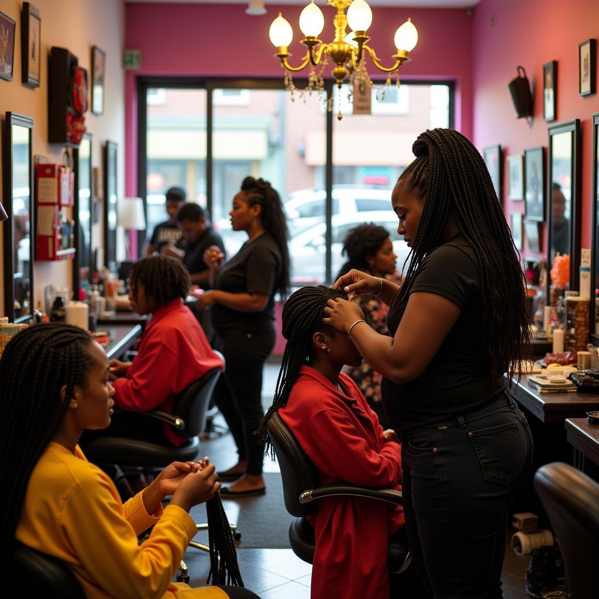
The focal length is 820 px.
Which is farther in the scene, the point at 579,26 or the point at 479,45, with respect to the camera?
the point at 479,45

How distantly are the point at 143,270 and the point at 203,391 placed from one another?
0.56 metres

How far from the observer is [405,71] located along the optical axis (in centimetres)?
715

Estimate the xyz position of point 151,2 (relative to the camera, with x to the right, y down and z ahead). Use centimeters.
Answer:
(-126, -254, 701)

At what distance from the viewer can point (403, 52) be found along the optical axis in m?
4.11

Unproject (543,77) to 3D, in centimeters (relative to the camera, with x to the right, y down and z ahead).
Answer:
(143, -130, 480)

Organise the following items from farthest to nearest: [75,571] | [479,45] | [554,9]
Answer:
[479,45] → [554,9] → [75,571]

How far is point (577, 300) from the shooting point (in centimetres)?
359

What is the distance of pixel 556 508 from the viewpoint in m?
1.35

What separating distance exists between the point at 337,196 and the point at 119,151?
1995mm

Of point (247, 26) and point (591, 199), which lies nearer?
point (591, 199)

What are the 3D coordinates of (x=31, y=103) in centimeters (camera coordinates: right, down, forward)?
(-137, -100, 420)

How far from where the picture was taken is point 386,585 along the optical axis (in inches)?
82.7

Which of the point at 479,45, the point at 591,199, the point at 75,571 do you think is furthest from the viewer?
the point at 479,45

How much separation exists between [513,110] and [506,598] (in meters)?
3.69

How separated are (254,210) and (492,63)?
323cm

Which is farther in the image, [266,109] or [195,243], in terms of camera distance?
[266,109]

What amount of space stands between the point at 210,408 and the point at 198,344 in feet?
7.01

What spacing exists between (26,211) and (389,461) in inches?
101

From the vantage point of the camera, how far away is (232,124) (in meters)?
7.45

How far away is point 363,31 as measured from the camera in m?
3.86

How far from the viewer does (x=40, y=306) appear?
4.33 metres

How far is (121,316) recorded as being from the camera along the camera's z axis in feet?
16.2
